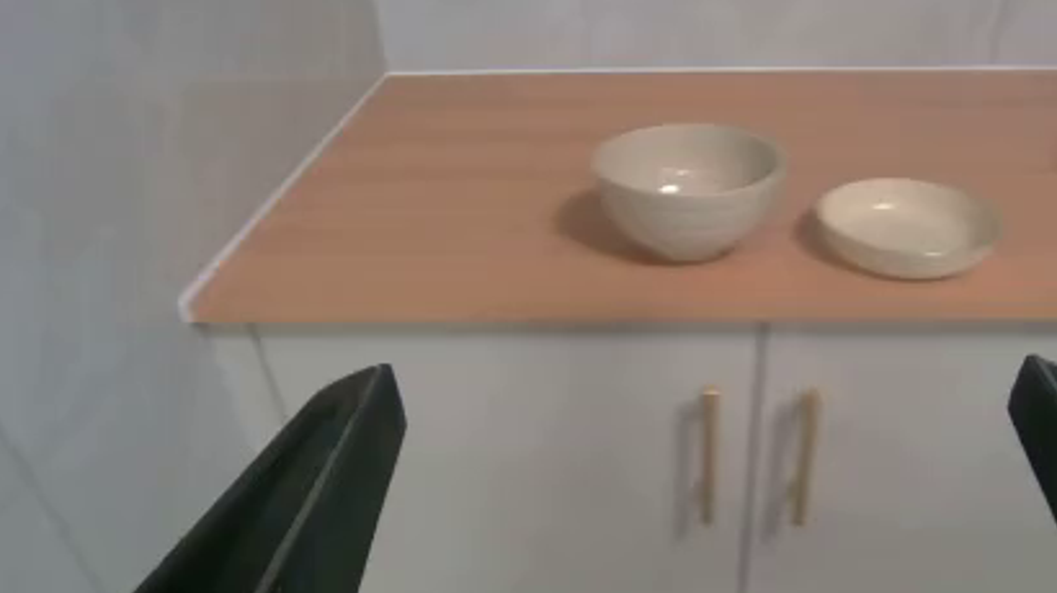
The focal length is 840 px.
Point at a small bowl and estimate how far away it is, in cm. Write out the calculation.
Pixel: (689, 207)
Edge pixels: (601, 193), (774, 193)
Apparent span = 774 - 601 = 173 px
True span: about 11.9 cm
Depth = focal length * true span / apparent span = 840 * 11.9 / 173 = 57.8 cm
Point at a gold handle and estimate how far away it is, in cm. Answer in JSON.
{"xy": [810, 398], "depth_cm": 63.3}
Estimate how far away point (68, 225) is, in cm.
46.3
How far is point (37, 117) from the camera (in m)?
0.44
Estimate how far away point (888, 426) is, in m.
0.66
